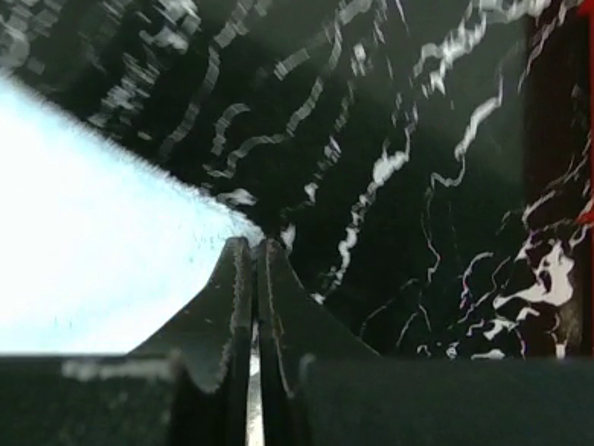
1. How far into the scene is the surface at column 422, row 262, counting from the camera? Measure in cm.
39.3 centimetres
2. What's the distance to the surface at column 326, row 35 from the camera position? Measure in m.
0.418 metres
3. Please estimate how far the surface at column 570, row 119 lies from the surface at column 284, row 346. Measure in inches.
14.9 inches
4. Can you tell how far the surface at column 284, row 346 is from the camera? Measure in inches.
3.3 inches
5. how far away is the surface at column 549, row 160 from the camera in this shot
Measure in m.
0.400 metres
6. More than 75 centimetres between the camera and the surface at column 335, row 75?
No
